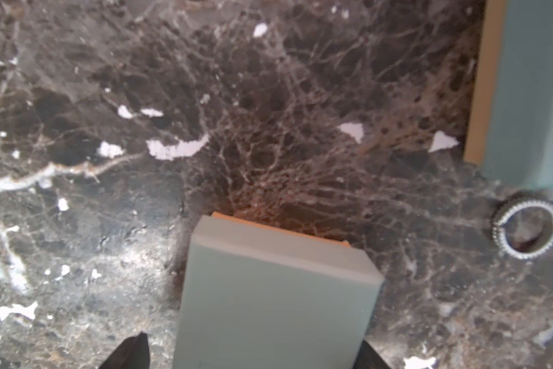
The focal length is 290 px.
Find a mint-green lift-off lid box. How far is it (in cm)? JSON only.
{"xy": [242, 356], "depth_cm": 7.7}
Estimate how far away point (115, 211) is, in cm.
10.5
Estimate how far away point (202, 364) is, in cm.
7.9
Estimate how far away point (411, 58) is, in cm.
8.7
